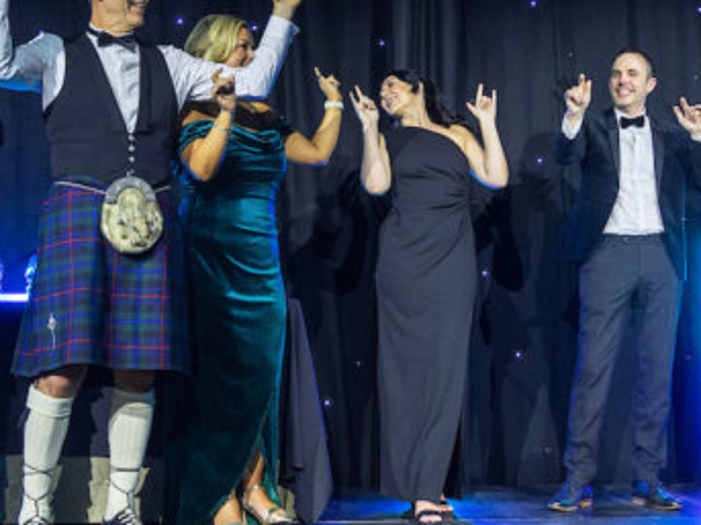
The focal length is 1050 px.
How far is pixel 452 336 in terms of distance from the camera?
3.91m

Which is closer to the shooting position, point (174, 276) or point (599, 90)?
point (174, 276)

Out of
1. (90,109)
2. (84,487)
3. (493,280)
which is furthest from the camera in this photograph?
(493,280)

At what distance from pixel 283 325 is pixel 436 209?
2.51 ft

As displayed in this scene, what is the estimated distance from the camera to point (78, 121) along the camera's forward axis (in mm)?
3098

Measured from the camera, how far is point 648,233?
162 inches

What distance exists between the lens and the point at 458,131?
4081 millimetres

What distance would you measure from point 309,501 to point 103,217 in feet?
4.36

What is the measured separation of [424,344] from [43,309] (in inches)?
56.7

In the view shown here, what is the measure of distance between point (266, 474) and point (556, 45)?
2.38 metres

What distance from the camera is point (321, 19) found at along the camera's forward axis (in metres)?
4.62

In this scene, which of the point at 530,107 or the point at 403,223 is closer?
the point at 403,223

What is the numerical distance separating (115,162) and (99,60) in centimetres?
32

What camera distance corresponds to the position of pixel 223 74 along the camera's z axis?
3297mm

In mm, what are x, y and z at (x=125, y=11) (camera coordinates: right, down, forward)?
(-692, -773, 3169)

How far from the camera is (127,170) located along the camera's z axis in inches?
122

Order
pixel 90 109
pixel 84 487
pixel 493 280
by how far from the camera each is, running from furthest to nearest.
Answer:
pixel 493 280, pixel 84 487, pixel 90 109

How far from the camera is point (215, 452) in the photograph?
3.53 metres

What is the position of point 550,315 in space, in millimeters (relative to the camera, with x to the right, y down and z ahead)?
(879, 229, 4653)

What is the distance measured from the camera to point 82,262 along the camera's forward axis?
304cm

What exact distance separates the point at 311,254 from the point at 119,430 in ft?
4.95

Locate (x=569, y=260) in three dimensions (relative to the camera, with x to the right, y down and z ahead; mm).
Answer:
(878, -11, 4239)

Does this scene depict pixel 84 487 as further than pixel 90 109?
Yes
